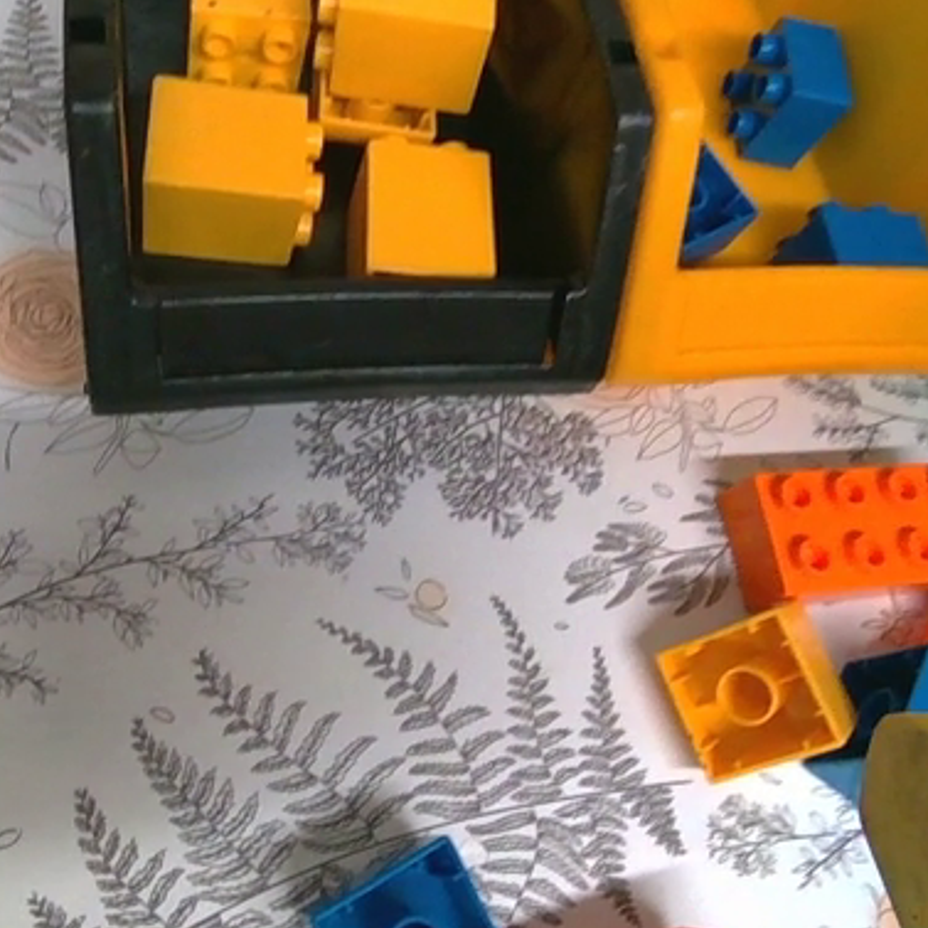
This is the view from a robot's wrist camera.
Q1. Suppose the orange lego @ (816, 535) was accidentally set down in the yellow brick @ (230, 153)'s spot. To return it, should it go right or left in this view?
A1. Right

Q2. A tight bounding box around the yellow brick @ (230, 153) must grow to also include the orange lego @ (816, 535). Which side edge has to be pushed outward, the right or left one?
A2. Right

